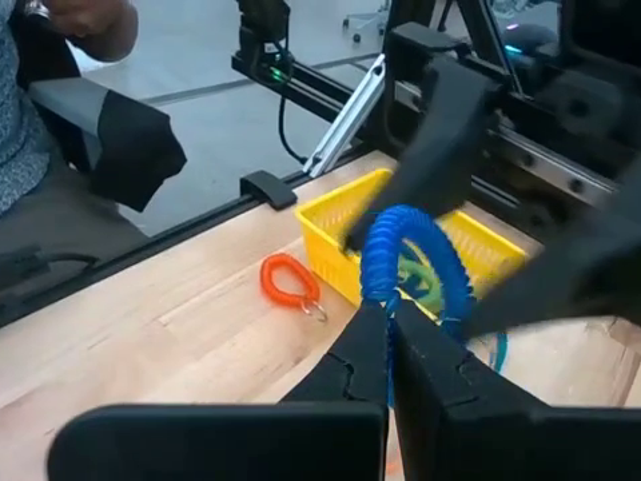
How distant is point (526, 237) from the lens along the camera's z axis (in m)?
0.429

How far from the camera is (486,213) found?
45.4 cm

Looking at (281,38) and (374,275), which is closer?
(374,275)

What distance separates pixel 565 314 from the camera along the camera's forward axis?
0.128 meters

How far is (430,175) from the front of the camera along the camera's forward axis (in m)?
0.152

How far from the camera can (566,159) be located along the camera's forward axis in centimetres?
15.8

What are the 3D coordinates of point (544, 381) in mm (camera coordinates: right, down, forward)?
(163, 103, 302)

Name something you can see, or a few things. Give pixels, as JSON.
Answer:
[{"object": "yellow tray", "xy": [423, 251]}]

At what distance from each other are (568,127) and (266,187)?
0.307 meters

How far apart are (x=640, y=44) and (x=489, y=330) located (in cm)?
10.9

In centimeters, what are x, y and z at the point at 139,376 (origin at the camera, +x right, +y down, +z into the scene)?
(-11.2, 8.5, 27.7)

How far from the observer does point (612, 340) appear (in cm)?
33.7

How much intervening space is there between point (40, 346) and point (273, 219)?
199 millimetres

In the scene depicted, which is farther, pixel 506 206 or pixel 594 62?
pixel 506 206

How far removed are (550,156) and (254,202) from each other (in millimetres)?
303

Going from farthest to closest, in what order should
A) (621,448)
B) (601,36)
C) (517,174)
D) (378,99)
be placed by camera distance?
(378,99) → (517,174) → (601,36) → (621,448)

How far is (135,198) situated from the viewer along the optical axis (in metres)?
0.645

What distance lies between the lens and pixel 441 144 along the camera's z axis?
0.154m
